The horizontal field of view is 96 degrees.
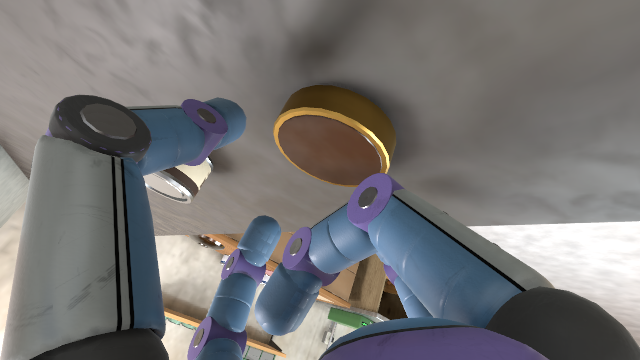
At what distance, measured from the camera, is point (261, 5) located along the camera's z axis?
132 millimetres

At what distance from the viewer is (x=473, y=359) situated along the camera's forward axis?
28 mm

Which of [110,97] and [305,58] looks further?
[110,97]

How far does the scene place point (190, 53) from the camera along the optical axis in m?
0.18

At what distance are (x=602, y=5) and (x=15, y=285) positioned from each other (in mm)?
165

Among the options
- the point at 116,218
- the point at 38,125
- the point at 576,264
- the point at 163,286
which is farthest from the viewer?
the point at 576,264

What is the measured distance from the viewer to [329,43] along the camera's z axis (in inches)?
5.37

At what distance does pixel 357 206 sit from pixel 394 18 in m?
0.08

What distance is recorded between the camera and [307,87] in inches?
6.41

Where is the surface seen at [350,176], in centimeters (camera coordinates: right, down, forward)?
(2.0, -0.2, 19.1)

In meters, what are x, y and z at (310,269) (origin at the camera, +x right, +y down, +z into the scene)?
(-0.004, 0.037, 0.118)

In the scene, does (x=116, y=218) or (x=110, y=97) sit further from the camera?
(x=110, y=97)

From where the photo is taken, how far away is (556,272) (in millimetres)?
2337

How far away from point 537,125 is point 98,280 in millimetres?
169

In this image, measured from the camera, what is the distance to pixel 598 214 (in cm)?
16.9

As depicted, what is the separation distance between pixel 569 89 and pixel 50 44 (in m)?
0.34

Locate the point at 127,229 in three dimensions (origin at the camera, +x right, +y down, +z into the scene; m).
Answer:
(-0.041, 0.010, 0.061)

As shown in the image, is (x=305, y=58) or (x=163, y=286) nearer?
(x=305, y=58)

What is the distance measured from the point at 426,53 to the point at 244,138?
16.1 cm

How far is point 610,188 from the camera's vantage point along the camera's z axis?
15.0 centimetres

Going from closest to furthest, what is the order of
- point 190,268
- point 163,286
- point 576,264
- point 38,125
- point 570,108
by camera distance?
point 570,108 < point 38,125 < point 163,286 < point 190,268 < point 576,264

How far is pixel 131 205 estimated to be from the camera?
0.07 m

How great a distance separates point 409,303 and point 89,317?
5.96 inches
